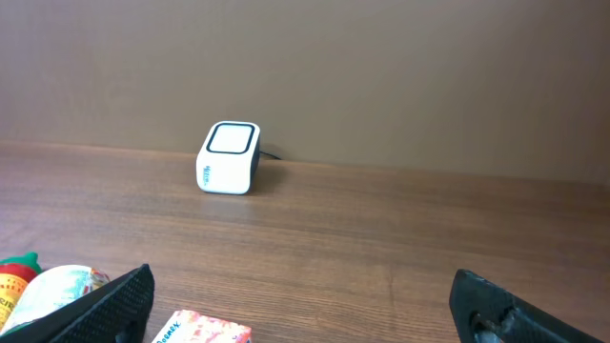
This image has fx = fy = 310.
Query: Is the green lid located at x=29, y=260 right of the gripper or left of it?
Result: That's left.
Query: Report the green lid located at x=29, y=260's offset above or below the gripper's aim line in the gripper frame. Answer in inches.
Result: Move the gripper 6 inches down.
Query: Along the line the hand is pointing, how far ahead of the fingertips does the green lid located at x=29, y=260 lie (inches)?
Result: 7 inches ahead.
